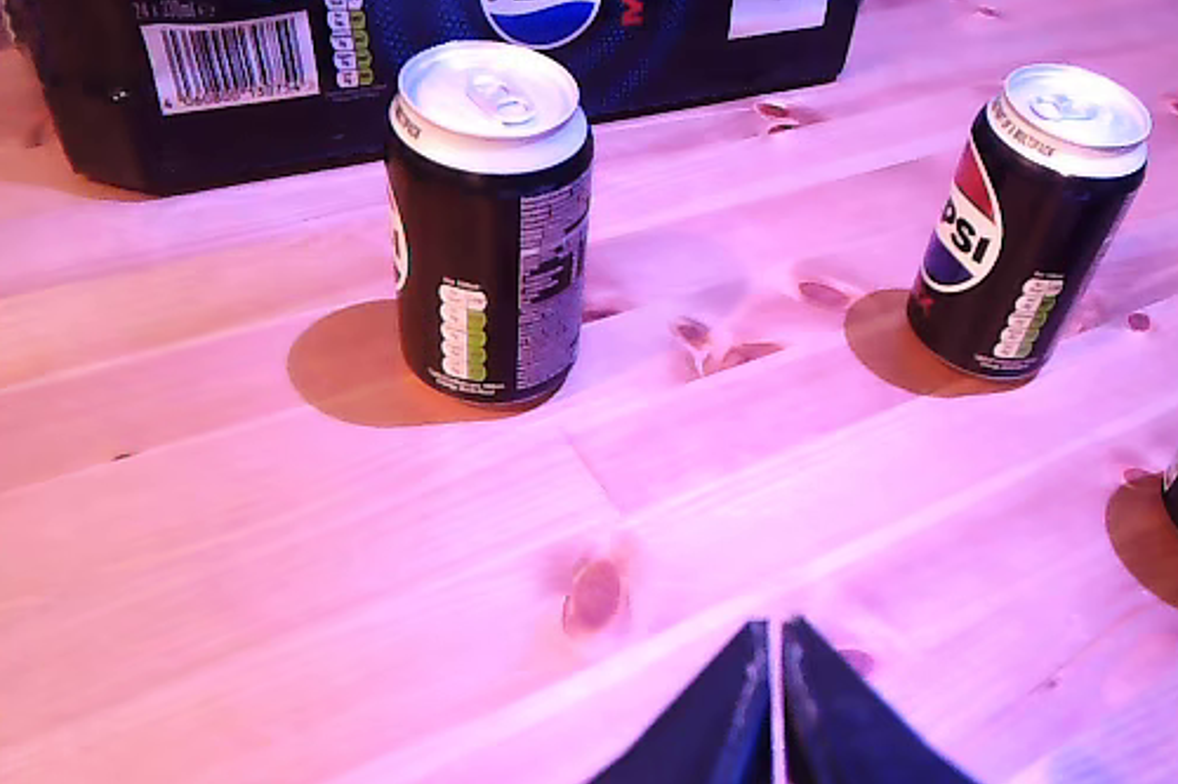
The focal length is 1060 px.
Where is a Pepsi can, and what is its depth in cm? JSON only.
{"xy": [491, 137], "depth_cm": 31.1}
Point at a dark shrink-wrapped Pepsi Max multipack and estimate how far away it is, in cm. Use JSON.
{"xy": [222, 1], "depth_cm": 40.4}
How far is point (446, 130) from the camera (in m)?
0.311
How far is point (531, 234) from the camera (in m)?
0.334
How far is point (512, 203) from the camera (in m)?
0.323
